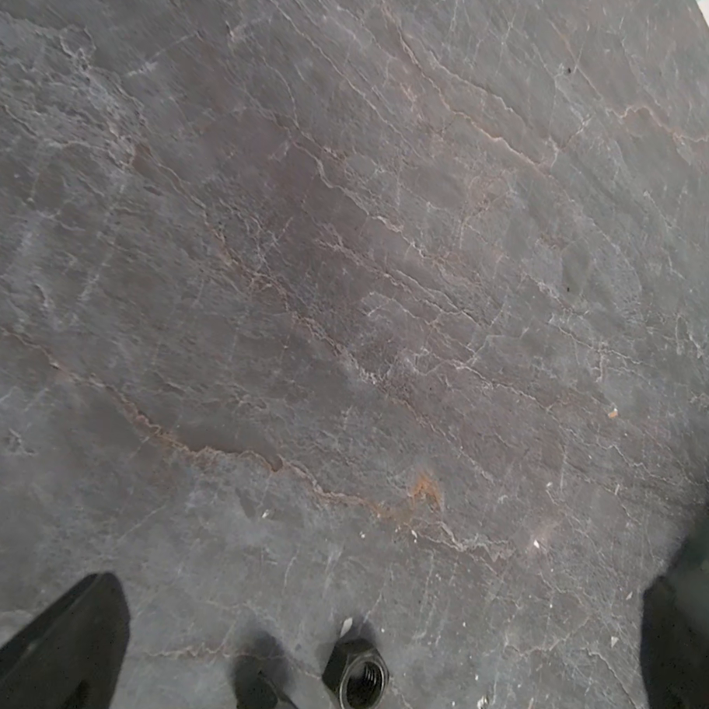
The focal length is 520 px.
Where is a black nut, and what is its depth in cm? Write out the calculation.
Location: (354, 677)
Endpoints: (330, 690), (382, 661)
Size in the image = √((382 - 330)² + (690 - 661)²) = 60 px
True size ≈ 2.1 cm
Distance = focal length × true size / size in the image = 520 × 2.1 / 60 = 18.2 cm
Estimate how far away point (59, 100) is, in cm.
17.2
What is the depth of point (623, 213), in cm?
33.7
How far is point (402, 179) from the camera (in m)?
0.244
